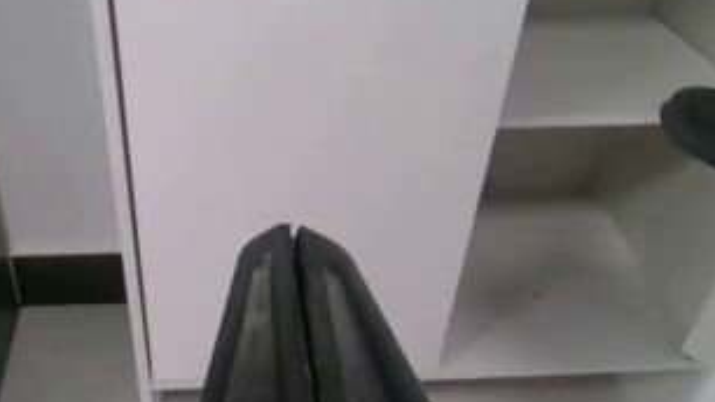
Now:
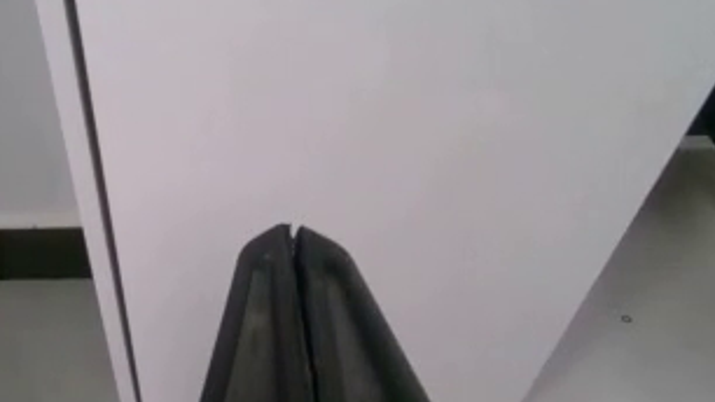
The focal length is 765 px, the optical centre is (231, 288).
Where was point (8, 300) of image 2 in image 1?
[34, 321]
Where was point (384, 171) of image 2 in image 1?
[310, 116]
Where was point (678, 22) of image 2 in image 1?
[479, 1]
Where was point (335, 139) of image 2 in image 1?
[275, 90]
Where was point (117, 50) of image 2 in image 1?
[134, 26]
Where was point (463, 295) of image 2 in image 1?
[382, 226]
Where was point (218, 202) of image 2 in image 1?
[200, 142]
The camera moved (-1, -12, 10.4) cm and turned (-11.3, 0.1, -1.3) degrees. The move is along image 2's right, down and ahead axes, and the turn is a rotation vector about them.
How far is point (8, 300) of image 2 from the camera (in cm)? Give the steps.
Match in image 1: (34, 321)
Lens distortion: small
Corrected for the turn = (34, 321) rotated by (11.3, -0.1, 1.3) degrees = (31, 165)
Disparity in y = 165 - 300 = -135 px
Pixels from centre = 165 - 288 = -123 px
Depth = (focal length * move down - pixels from centre * move ahead) / disparity = (765 * (-12) - (-123) * 10.4) / (-135) = (-9180 - (-1279.2)) / (-135) = -7900.8 / (-135) = 58.5 cm
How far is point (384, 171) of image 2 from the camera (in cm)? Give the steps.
Match in image 1: (310, 116)
Lens distortion: small
Corrected for the turn = (310, 116) rotated by (11.3, -0.1, 1.3) degrees = (320, -50)
Disparity in y = -50 - 171 = -221 px
Pixels from centre = -50 - 288 = -338 px
Depth = (focal length * move down - pixels from centre * move ahead) / disparity = (765 * (-12) - (-338) * 10.4) / (-221) = (-9180 - (-3515.2)) / (-221) = -5664.8 / (-221) = 25.6 cm
